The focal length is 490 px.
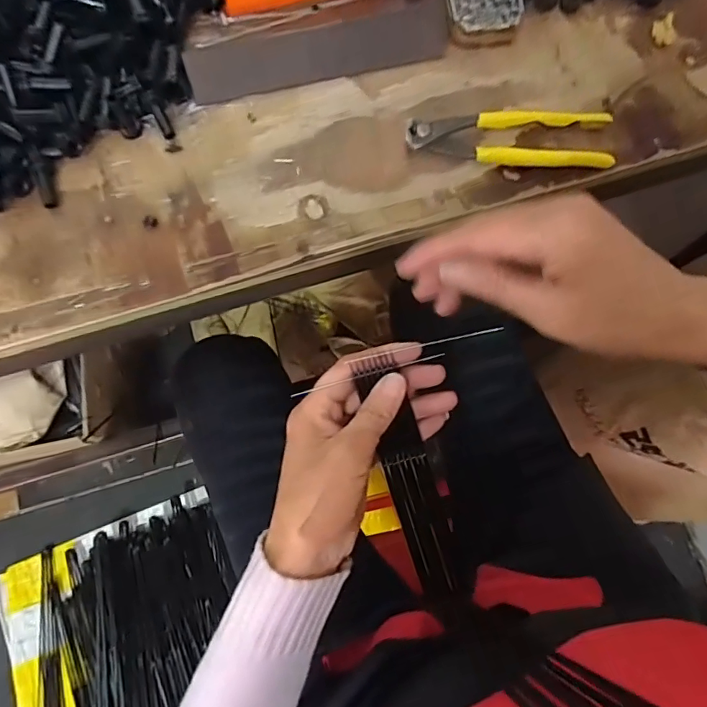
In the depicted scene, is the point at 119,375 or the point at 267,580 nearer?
the point at 267,580

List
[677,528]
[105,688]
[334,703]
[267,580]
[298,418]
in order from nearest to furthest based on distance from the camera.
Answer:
[267,580] → [298,418] → [334,703] → [105,688] → [677,528]

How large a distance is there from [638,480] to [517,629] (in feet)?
2.706

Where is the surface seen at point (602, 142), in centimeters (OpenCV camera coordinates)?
(20.5, -17.3, 41.1)

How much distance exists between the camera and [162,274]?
0.392 m

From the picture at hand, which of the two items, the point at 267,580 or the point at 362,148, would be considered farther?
the point at 362,148

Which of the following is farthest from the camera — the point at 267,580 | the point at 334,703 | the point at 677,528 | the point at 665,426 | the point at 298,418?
the point at 677,528

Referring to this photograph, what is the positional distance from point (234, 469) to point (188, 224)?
0.219 meters

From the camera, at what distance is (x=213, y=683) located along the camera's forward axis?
0.890 ft

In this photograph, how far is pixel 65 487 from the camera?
1.012 metres

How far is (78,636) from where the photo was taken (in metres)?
0.953

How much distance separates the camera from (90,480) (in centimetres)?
102.0

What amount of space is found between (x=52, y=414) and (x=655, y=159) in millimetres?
950

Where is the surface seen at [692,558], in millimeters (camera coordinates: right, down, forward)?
(707, 430, 994)

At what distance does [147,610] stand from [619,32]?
1.128 meters

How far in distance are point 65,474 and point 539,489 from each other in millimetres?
947

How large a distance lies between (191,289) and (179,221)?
60mm

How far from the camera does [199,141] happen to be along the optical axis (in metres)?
0.422

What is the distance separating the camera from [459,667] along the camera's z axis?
366 mm

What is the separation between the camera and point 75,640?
0.952 meters

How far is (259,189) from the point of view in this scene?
410mm

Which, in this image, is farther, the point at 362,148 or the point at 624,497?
the point at 624,497

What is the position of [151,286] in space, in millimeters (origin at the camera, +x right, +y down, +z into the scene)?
(-160, -52, 389)
